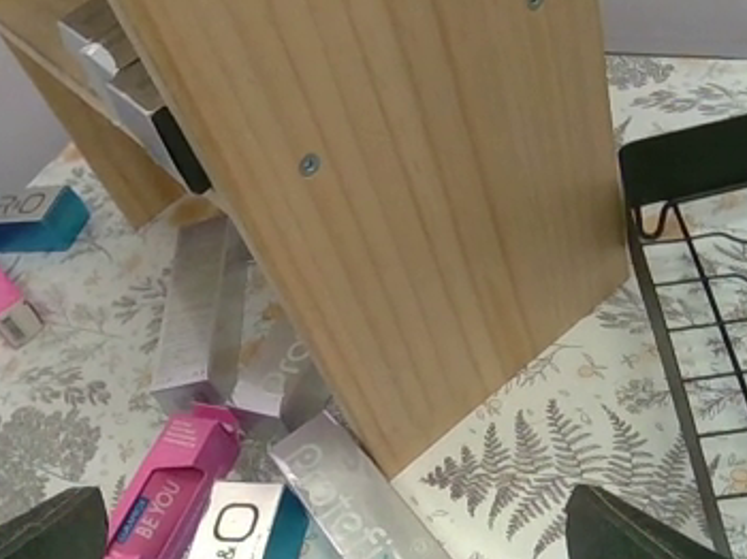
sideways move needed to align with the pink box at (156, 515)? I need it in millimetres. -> left 110 mm
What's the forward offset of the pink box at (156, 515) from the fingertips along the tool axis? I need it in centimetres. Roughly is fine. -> 19 cm
